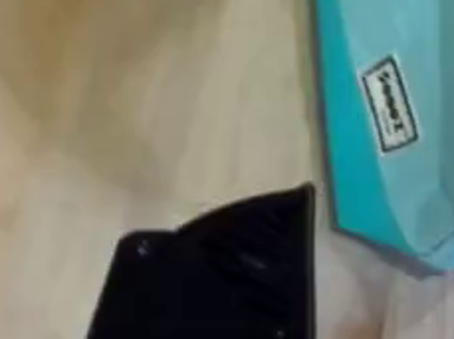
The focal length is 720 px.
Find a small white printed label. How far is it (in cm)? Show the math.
Location: (379, 80)
Opposite edges: (377, 63), (402, 147)
Span in pixels = √((402 - 377)² + (147 - 63)²) = 88 px
Real span ≈ 3.2 cm
Depth = focal length × real span / span in pixels = 720 × 3.2 / 88 = 26.2 cm
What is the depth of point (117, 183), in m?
0.280
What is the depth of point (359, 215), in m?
0.274
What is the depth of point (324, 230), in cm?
28.7
